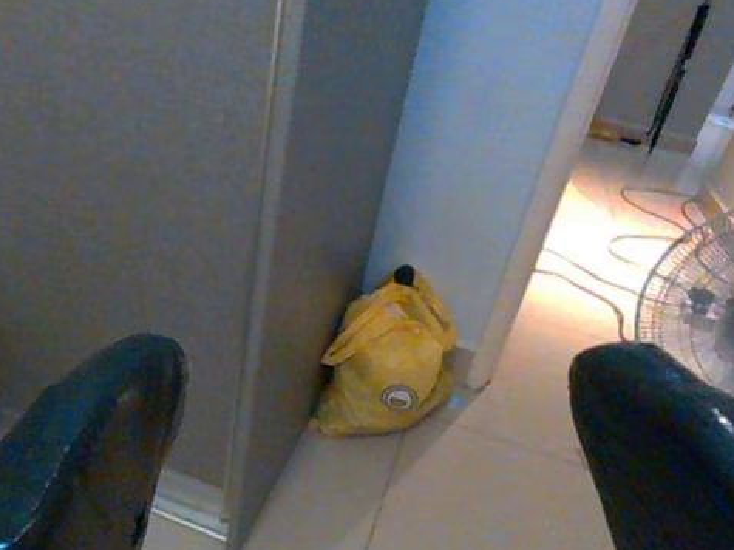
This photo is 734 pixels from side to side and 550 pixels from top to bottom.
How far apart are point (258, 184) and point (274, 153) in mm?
67

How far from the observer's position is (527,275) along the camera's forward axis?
4.004 ft

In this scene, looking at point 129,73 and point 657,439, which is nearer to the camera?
point 657,439

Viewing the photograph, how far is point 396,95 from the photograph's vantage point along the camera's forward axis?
1.042 metres

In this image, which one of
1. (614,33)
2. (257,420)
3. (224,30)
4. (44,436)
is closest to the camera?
(44,436)

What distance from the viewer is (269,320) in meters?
0.698

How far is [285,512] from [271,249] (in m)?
0.526

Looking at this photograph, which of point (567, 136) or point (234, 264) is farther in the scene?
point (567, 136)

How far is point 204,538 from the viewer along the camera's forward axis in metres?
0.913

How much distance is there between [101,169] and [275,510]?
0.583 metres

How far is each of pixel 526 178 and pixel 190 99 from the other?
0.676m

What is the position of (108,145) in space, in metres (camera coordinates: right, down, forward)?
(-0.286, -0.143, 0.693)

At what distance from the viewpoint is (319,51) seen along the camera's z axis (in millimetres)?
600

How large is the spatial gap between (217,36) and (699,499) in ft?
2.035

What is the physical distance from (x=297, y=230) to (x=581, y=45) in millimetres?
616

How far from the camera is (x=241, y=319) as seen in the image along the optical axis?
73.7cm

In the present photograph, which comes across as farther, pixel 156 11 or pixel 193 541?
pixel 193 541

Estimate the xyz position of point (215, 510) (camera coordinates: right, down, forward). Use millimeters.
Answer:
(-226, 353, 918)

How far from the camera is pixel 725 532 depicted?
67 millimetres

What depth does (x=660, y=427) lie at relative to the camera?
7.8 centimetres

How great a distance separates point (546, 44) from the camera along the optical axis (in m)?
1.048

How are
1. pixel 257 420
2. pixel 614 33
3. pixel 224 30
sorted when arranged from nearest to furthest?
pixel 224 30
pixel 257 420
pixel 614 33

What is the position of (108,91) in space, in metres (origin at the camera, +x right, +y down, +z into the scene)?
(-0.273, -0.193, 0.663)
